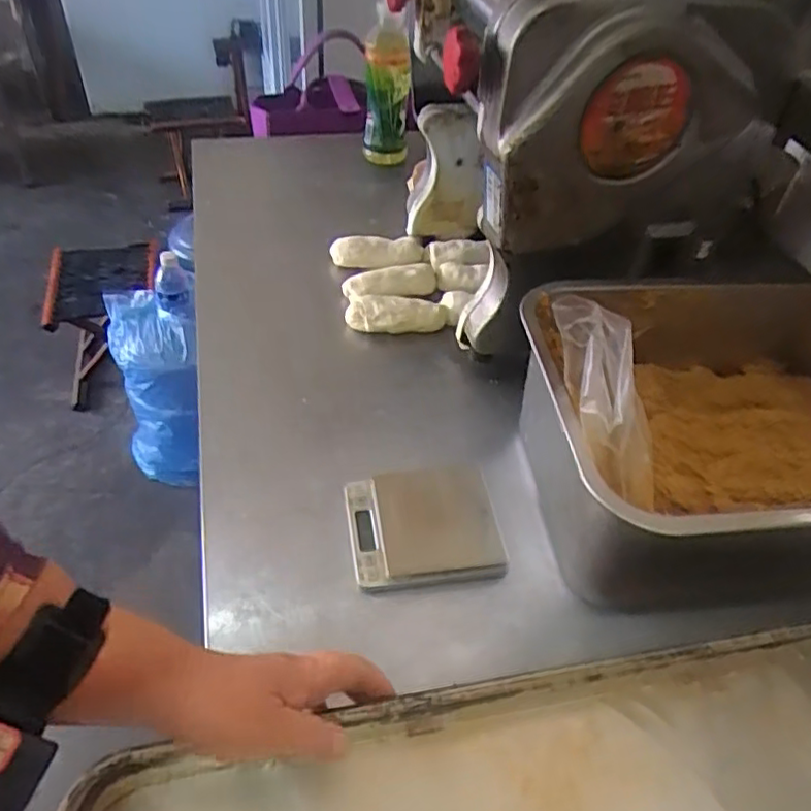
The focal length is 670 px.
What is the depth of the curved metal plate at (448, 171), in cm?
84.7
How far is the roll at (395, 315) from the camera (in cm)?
76.6
